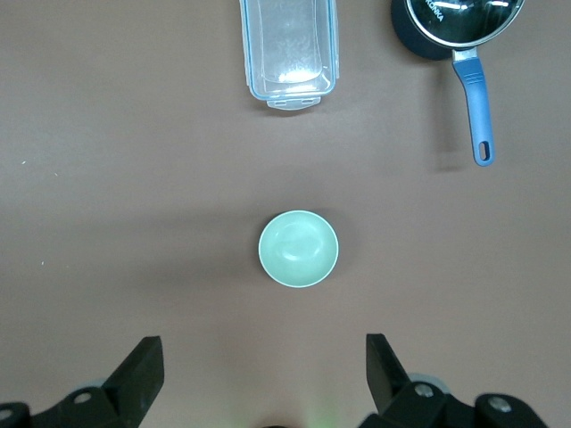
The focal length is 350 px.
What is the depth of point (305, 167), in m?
0.601
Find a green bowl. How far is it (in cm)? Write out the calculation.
Location: (298, 249)
Opposite edges: (259, 249), (338, 249)
Apparent size = 338 - 259 = 79 px
Real size ≈ 13.7 cm
Distance from the camera = focal length * real size / apparent size = 350 * 13.7 / 79 = 60.7 cm
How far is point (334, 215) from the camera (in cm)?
61.6
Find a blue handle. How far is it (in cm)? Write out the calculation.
Location: (468, 69)
Opposite edges: (466, 59), (489, 164)
Apparent size = sqrt((489 - 466)^2 + (164 - 59)^2) = 107 px
Real size ≈ 15.9 cm
Distance from the camera = focal length * real size / apparent size = 350 * 15.9 / 107 = 52.0 cm
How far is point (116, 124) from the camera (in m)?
0.592
